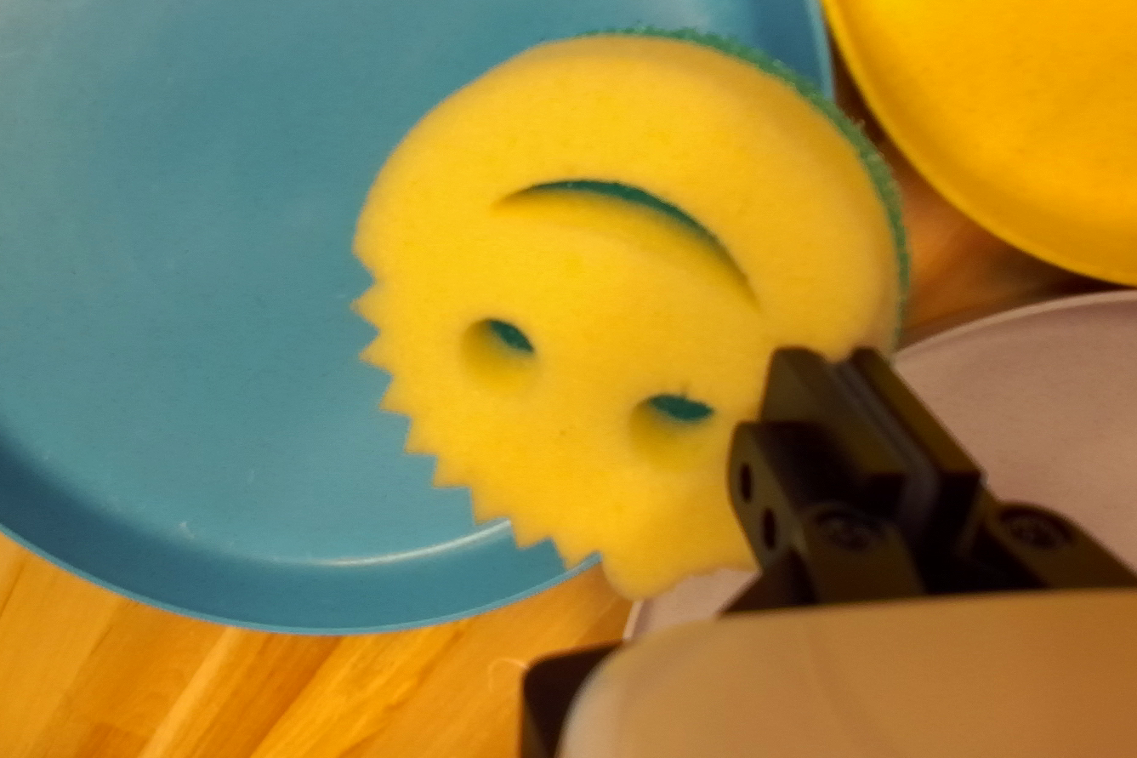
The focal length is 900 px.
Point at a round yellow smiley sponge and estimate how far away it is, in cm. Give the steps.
Pixel: (594, 295)
Edge pixels: (396, 148), (765, 380)
Size in pixels = sqrt((765 - 396)**2 + (380 - 148)**2) = 436 px
Physical size ~ 7.4 cm
Depth = focal length * physical size / size in pixels = 900 * 7.4 / 436 = 15.3 cm
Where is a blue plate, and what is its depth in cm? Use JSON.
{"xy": [69, 308], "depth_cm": 24.5}
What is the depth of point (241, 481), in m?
0.274
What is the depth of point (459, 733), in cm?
33.6
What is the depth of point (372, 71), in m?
0.217
